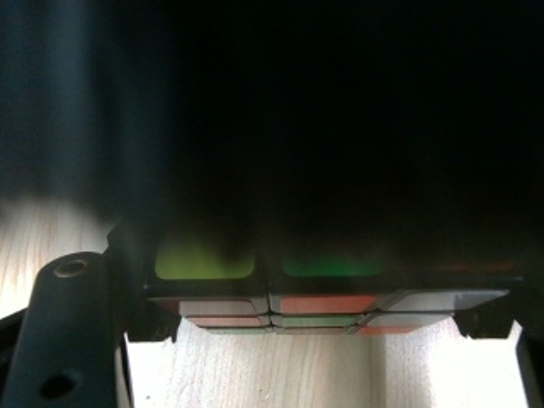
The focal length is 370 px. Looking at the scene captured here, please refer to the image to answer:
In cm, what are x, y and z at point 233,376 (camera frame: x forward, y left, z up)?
(13.6, 1.4, -6.4)

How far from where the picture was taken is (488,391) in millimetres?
122

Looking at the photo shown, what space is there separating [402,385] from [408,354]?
0.035 feet

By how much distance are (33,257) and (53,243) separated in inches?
0.42

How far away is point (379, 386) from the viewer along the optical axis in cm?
12.8

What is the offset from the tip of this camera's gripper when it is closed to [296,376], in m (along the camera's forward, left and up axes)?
(0.021, 0.004, -0.056)

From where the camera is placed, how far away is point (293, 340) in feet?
0.46

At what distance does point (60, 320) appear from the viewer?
0.203 feet

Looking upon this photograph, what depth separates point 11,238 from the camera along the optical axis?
17.7 centimetres

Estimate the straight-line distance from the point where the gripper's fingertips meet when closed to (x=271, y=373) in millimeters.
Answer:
62

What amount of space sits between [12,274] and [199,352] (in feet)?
0.32

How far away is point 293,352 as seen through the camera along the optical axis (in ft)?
0.45

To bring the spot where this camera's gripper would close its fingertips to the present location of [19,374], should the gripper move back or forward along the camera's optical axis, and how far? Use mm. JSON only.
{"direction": "back", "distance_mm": 60}

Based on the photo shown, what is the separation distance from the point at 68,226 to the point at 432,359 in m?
0.17

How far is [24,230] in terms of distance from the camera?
0.18m

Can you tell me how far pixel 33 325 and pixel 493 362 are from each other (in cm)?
13.8

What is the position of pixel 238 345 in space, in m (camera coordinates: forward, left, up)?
(0.141, 0.013, -0.054)

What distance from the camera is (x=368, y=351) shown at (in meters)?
0.13

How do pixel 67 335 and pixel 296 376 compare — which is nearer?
pixel 67 335

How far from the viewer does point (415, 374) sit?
0.418 ft

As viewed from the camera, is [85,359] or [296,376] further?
[296,376]

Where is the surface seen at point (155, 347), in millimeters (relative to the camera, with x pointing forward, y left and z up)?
(145, 46, -57)
